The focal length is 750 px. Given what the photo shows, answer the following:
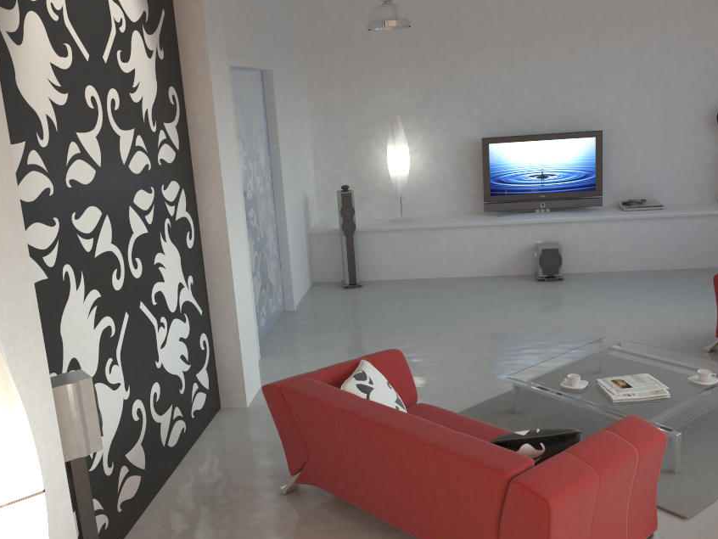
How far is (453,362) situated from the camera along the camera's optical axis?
611 cm

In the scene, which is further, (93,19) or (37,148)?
(93,19)

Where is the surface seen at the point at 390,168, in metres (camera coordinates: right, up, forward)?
(0.38, 1.20, 8.93)

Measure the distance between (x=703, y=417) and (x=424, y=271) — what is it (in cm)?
440

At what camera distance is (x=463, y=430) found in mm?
3990

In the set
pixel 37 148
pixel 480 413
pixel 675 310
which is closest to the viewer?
pixel 37 148

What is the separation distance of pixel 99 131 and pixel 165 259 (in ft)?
3.34

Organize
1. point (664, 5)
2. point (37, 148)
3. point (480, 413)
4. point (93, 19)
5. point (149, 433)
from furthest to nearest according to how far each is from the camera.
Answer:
point (664, 5), point (480, 413), point (149, 433), point (93, 19), point (37, 148)

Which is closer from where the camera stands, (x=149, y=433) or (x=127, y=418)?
(x=127, y=418)

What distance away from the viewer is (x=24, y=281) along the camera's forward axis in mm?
2766

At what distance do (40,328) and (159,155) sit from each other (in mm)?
1932

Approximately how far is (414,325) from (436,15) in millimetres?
3871

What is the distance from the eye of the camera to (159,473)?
4397 millimetres

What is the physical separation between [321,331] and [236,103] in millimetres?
2250

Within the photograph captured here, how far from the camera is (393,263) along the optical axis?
8.91 metres

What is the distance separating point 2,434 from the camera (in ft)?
7.21

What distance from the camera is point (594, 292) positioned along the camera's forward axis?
25.7ft

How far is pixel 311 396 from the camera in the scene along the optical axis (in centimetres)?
370

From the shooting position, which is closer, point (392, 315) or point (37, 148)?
point (37, 148)

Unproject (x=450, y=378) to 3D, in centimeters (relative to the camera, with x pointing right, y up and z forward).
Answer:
(70, -83, 579)

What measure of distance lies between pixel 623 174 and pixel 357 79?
335 cm

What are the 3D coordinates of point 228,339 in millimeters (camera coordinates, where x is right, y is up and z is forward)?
(-935, -505, 5388)

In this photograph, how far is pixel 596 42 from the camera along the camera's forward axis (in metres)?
8.63
